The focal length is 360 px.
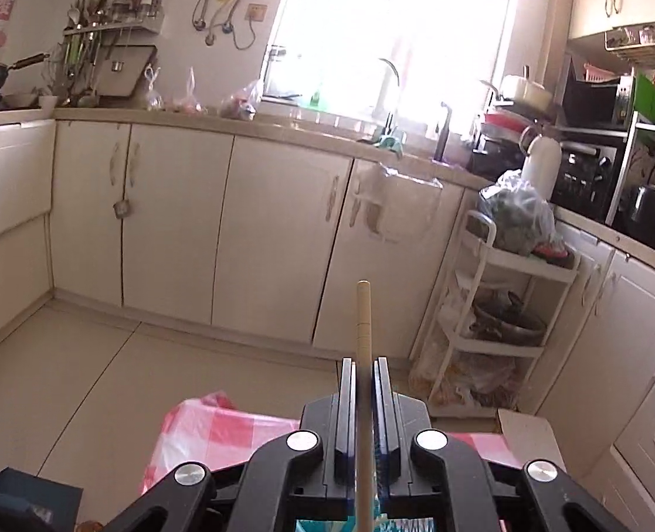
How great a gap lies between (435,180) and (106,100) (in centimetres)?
142.0

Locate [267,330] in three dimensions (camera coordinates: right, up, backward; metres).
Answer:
(-0.216, -0.226, -1.255)

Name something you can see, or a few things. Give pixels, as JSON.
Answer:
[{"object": "wooden chopstick", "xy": [364, 320]}]

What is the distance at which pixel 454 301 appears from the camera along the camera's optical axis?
103.9 centimetres

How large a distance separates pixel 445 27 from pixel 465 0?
0.688ft

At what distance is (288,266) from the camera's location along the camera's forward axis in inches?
45.79

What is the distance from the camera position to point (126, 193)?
1.06m

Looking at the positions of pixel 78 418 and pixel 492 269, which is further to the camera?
pixel 492 269

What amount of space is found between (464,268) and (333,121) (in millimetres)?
911

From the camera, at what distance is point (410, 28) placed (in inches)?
54.85

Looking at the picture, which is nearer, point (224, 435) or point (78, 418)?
point (224, 435)

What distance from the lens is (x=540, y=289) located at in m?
1.10

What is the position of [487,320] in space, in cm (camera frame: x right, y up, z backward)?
(47.6, -16.3, -99.3)

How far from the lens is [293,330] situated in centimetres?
125.4

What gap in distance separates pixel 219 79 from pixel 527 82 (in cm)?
132.5

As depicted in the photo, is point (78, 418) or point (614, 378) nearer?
point (614, 378)

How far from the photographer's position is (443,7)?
1.35 m

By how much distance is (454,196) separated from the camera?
1.08m
